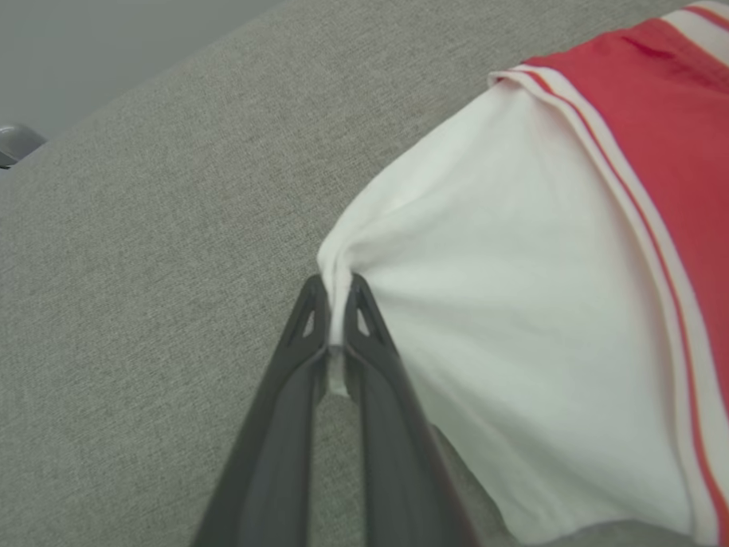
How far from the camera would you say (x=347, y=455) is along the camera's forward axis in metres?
0.139

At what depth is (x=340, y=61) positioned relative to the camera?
198 mm

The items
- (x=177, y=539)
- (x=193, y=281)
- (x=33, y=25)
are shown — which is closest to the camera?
(x=177, y=539)

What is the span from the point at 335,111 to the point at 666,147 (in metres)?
0.134

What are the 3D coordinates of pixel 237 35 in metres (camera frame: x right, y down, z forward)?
(-0.080, -0.151, 0.232)

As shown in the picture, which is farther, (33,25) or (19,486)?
(33,25)

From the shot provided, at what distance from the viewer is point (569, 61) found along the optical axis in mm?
173

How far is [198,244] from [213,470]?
96 mm

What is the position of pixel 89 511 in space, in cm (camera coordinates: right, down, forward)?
(-11.1, 9.7, 14.5)

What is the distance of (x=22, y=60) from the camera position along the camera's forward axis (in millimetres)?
359

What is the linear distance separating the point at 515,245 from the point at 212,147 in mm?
151

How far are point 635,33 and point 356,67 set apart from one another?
12.2 cm

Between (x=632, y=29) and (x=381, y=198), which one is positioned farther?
(x=632, y=29)

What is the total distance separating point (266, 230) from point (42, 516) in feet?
0.509

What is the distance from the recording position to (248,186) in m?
0.179

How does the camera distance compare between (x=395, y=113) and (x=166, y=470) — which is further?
(x=395, y=113)

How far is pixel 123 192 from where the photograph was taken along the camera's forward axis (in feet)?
0.631

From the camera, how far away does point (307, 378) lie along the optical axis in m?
0.075

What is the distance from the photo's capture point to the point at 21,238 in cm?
19.7

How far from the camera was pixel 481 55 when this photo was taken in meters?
0.185

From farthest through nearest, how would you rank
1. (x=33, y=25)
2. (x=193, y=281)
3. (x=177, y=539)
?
(x=33, y=25) → (x=193, y=281) → (x=177, y=539)

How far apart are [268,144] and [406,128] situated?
66mm

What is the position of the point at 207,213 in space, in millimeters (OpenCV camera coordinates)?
(-75, -29, 178)
